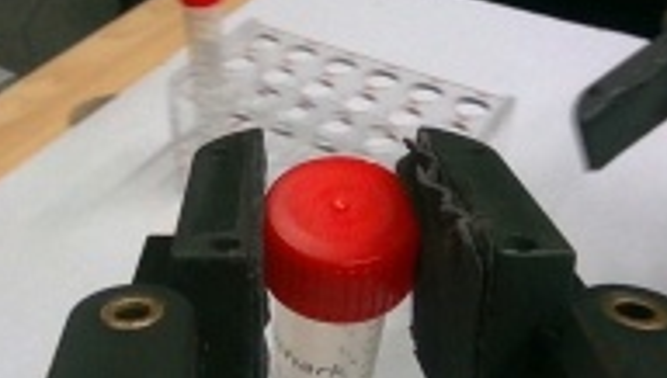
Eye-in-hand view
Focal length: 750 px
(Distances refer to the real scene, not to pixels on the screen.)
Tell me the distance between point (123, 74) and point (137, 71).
Just about 0.011 m.
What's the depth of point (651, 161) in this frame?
0.454 m, roughly.
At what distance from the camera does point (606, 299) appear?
Somewhere near 0.075 m.
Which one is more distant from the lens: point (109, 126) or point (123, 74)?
I think point (123, 74).
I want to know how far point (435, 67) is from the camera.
The depth is 0.523 m.
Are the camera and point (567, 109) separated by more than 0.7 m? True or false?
False.
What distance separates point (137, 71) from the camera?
About 0.547 m from the camera.
